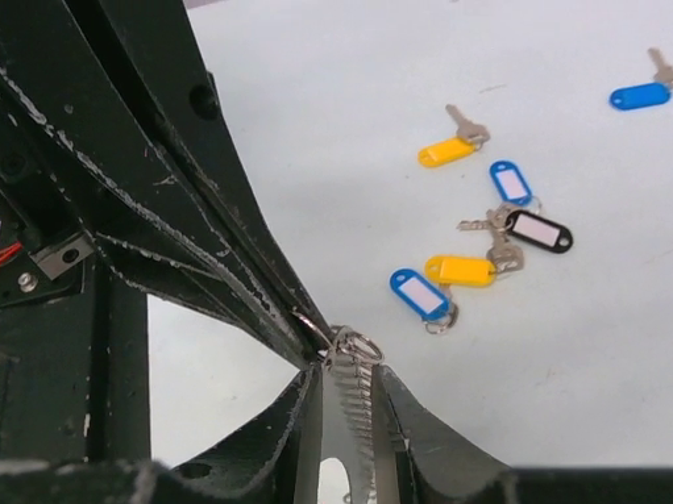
In the camera image, which side of the yellow tag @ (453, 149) is the hand on: right or left?
=> Left
right or left: to end up in the horizontal centre of the frame, which way does the blue-tagged key @ (643, 96) move?
=> Left
Direction check: does moving the blue-tagged key @ (643, 96) to the yellow-tagged key @ (444, 269) mean going left or right in the image?
=> Left
Which direction in the image, down or up, should the yellow-tagged key @ (444, 269) be moved toward the yellow tag?
=> Up
In the frame, which way do you look from the yellow-tagged key @ (444, 269) to find the blue-tagged key @ (643, 96): down or up?
=> Up
